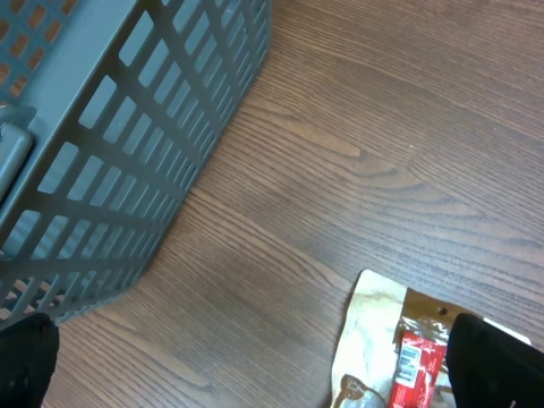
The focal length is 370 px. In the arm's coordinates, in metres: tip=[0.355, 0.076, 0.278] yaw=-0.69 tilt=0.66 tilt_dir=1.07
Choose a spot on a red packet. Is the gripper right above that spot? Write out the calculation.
Red packet: pixel (409, 379)
Spot straight below the gripper: (283, 292)
Offset right in the picture ~ 0.108 m
Offset up in the picture ~ -0.070 m
Picture right, in the arm's axes = (cos(yaw), sin(yaw)) = (cos(-0.69), sin(-0.69)) = (0.771, -0.637)
Picture up, in the arm's axes = (-sin(yaw), cos(yaw)) = (0.637, 0.771)
Move = offset right * picture right + offset up * picture up = 0.108 * (0.771, -0.637) + (-0.070) * (0.637, 0.771) = (0.039, -0.123) m
Target = tip + move = (0.355, 0.076) + (0.039, -0.123) = (0.394, -0.047) m
Length of the move = sqrt(0.039**2 + (-0.123)**2) = 0.129 m
Lined up (within 0.02 m)? 0.129 >= 0.02, so no
